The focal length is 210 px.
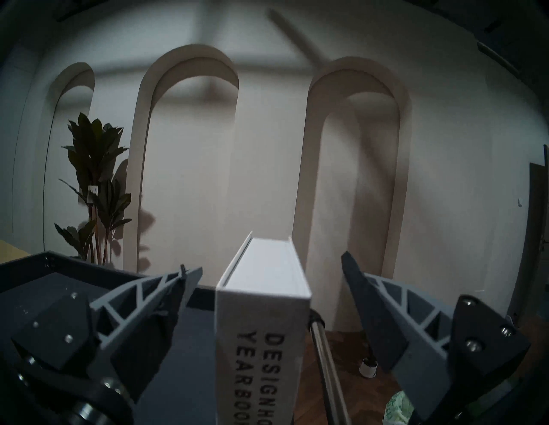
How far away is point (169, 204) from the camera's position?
1.686 metres

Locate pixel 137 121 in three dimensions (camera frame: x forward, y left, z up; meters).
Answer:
(1.492, 1.050, 0.716)

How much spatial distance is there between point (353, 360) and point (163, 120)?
7.781 feet

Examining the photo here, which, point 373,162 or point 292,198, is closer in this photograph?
point 292,198

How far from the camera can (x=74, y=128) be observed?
3.695ft

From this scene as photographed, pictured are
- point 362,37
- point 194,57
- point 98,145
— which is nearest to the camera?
point 98,145

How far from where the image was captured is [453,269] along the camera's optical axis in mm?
1436

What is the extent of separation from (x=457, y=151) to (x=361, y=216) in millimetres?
911

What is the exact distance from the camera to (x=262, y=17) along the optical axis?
1371mm

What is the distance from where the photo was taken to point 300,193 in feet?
5.401

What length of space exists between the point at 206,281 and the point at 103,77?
1.953 m

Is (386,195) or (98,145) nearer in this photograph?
(98,145)

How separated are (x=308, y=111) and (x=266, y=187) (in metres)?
0.724

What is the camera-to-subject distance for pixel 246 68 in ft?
4.610

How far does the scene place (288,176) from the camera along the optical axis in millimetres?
1447

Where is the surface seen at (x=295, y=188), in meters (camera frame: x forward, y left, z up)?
(1.449, -0.168, 0.174)

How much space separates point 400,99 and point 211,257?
1985mm

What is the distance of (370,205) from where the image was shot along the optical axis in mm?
1630

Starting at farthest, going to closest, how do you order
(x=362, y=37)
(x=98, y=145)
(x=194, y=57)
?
(x=194, y=57), (x=362, y=37), (x=98, y=145)

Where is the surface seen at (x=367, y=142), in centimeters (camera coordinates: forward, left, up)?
(160.0, -76.5, 56.5)

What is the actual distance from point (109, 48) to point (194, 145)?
1223 mm

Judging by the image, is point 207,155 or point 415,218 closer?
point 415,218

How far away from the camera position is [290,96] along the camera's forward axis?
141.0 cm
